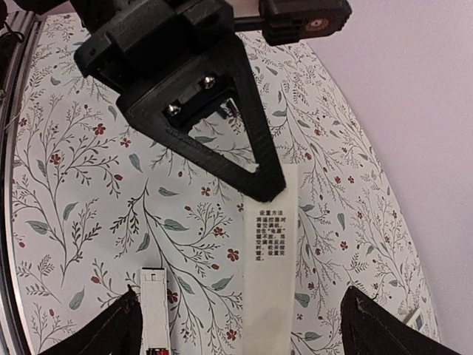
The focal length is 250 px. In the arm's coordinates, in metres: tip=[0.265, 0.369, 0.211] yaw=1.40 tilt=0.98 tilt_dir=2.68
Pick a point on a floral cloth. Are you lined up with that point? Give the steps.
Floral cloth: pixel (109, 205)
Spot straight below the gripper: (171, 297)
Error right in the image ≈ -0.087 m
Error up in the image ≈ 0.105 m
Image right, in the arm's axes = (cos(yaw), sin(yaw)) = (cos(1.40), sin(1.40)) = (0.170, 0.985)
Image up, in the arm's axes = (-sin(yaw), cos(yaw)) = (-0.985, 0.170)
Move = error right × image right + error up × image up = -0.087 × (0.170, 0.985) + 0.105 × (-0.985, 0.170) = (-0.118, -0.068) m
Target = tip + move = (0.265, 0.369) + (-0.118, -0.068) = (0.147, 0.301) m
Length of the move = √((-0.118)² + (-0.068)²) = 0.136 m
Lined up (within 0.02 m)? 0.136 ≥ 0.02, so no
